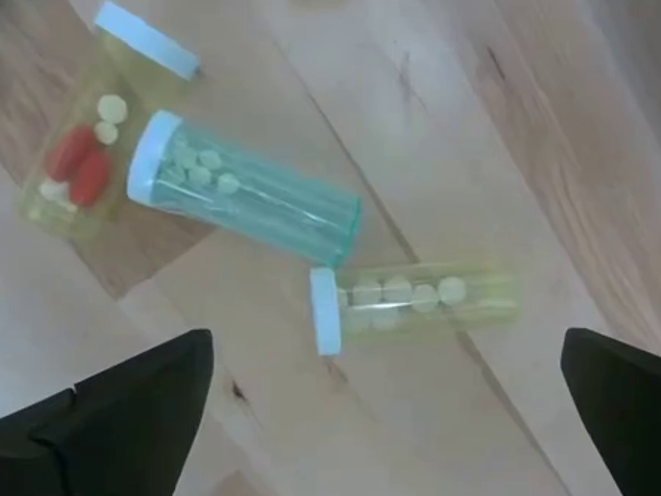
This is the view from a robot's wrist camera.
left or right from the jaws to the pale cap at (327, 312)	left
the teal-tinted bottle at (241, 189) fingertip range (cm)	6.3
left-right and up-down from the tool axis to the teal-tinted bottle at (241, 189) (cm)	left by 3.9 and up by 2.7
